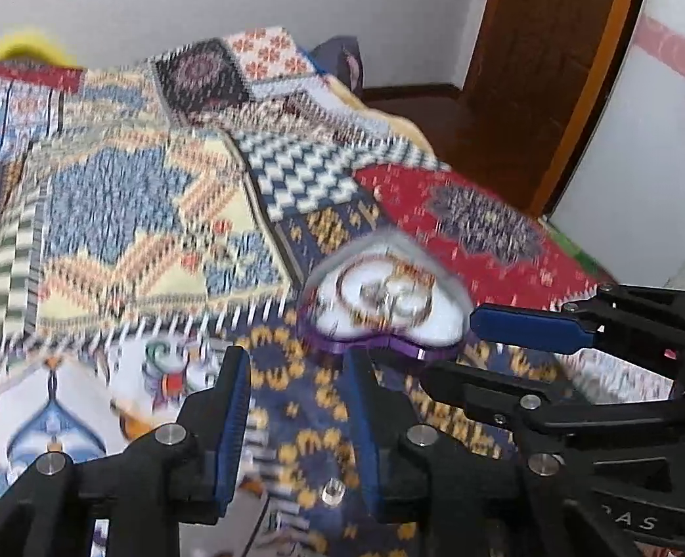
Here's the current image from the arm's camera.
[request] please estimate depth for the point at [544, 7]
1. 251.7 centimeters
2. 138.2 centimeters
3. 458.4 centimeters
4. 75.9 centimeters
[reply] 2
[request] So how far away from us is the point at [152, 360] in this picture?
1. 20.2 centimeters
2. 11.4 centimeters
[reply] 1
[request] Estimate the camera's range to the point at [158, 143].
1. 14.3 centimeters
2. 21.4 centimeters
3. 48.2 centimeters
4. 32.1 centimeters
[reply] 4
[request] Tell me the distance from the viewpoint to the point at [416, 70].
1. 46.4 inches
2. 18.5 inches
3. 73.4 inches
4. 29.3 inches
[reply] 3
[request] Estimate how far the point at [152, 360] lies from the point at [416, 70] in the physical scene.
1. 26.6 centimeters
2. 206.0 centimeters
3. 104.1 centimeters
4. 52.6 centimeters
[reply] 2
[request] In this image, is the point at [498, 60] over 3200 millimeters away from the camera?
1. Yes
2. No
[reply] 2
